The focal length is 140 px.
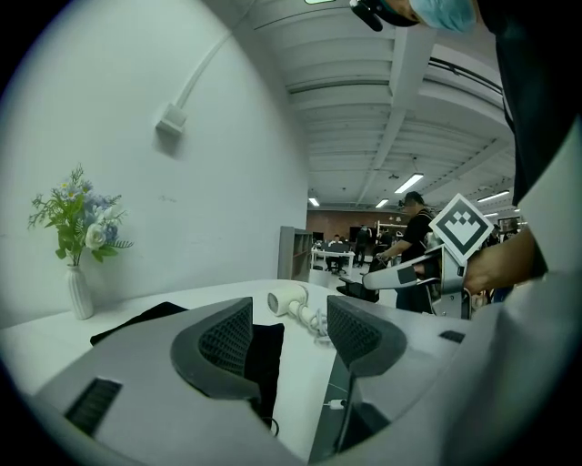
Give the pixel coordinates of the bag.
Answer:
[146,319]

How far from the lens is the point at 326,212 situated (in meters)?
4.539

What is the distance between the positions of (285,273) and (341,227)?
141.52 inches

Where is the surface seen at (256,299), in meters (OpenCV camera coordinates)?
(-0.121, 0.237, 0.445)

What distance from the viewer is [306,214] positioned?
2221 millimetres

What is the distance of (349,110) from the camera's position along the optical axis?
148.1cm

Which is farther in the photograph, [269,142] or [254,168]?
[269,142]

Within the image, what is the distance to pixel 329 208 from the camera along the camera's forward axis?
444.1 centimetres

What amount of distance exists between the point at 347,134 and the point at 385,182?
2.280 meters

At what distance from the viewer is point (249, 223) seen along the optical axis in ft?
2.767

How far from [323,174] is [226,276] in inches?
139.33

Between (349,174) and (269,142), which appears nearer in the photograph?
(269,142)

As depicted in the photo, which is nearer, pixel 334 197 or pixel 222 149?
pixel 222 149

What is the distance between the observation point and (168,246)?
38.6 centimetres

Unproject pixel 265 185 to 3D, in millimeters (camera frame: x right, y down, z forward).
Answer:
(-197, -348, 982)

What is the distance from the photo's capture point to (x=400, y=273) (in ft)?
0.492

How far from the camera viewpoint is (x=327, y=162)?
2.948 meters

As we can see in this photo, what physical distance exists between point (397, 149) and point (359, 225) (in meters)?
2.576
